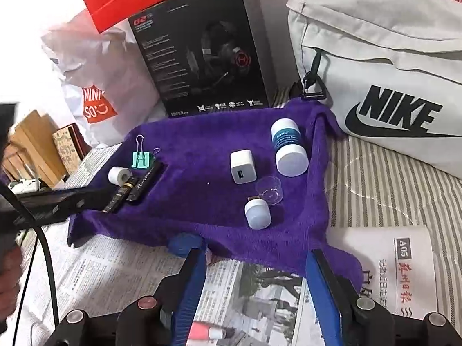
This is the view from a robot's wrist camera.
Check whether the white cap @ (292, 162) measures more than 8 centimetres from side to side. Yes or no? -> No
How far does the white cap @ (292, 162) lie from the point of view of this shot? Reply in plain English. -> From the lens, the white cap @ (292, 162) is about 27.1 centimetres away.
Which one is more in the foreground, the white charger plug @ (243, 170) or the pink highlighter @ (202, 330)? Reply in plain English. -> Between the pink highlighter @ (202, 330) and the white charger plug @ (243, 170), the nearer to the camera turns out to be the pink highlighter.
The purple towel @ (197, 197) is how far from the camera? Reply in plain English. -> In camera coordinates, the purple towel @ (197, 197) has a depth of 29.7 centimetres.
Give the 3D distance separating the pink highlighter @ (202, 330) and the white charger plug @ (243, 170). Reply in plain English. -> The real-world distance between the pink highlighter @ (202, 330) and the white charger plug @ (243, 170) is approximately 17.5 centimetres.
